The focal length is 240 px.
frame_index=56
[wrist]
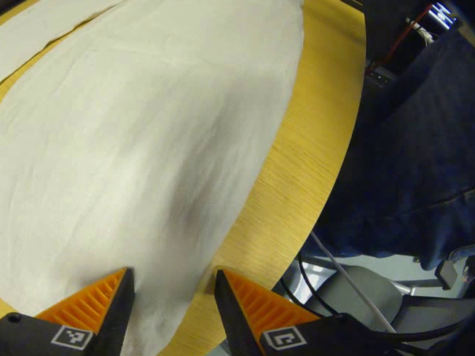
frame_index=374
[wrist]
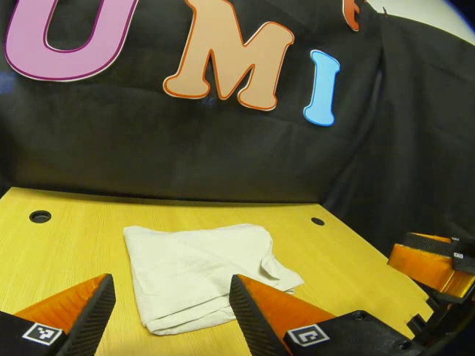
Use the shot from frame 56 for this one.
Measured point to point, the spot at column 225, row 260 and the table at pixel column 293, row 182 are 8.1 centimetres apart.
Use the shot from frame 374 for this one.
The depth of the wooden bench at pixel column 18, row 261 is 26.5 centimetres.
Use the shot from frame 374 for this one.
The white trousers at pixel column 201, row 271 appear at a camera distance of 37.0 centimetres.
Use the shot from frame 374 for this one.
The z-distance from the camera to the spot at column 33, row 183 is 43.1 centimetres.
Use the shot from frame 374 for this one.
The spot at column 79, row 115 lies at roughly 40.2 centimetres from the camera.
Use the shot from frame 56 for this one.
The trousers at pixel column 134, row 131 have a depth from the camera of 15.2 centimetres.
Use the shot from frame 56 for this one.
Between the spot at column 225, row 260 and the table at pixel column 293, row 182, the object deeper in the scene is the table at pixel column 293, row 182.
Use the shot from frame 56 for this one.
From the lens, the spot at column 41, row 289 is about 10.6 centimetres away.
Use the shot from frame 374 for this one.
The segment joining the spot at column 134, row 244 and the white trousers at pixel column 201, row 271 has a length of 13.9 centimetres.
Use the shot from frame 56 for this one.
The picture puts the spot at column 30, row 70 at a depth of 14.1 centimetres.
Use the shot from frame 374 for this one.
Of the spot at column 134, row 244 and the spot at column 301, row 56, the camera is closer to the spot at column 134, row 244.
